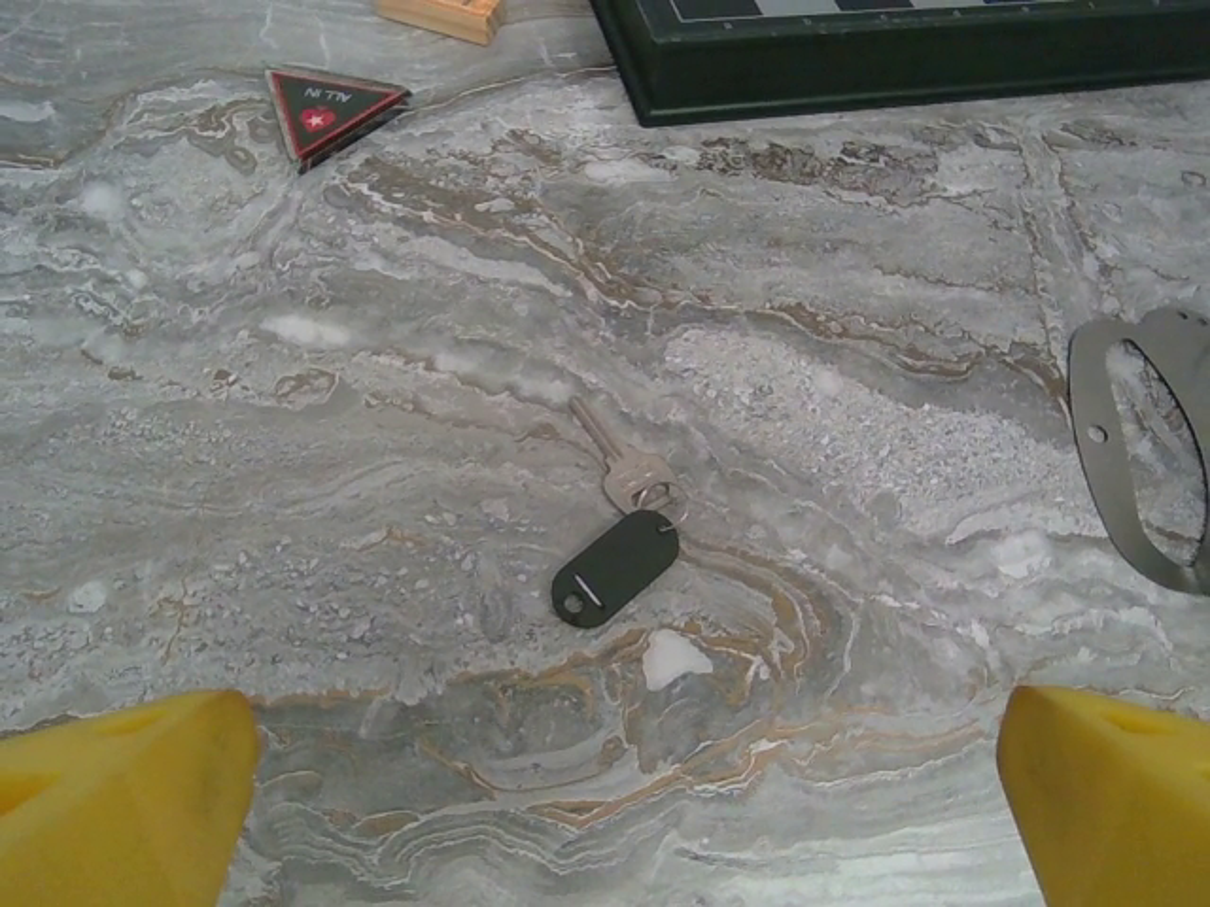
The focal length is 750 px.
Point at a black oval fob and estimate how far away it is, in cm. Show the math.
Location: (628, 558)
Edge pixels: (561, 615), (670, 521)
Span in pixels = sqrt((670 - 561)^2 + (615 - 521)^2) = 144 px
Real span ≈ 4.8 cm
Depth = focal length * real span / span in pixels = 750 * 4.8 / 144 = 25.0 cm
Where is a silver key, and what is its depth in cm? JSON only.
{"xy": [639, 482], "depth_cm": 26.1}
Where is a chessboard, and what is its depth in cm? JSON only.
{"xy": [700, 61], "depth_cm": 33.5}
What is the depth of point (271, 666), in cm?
21.9
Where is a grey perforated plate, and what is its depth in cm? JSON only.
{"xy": [1169, 335], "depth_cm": 32.1}
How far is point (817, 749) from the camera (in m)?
0.223
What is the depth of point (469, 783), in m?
0.209
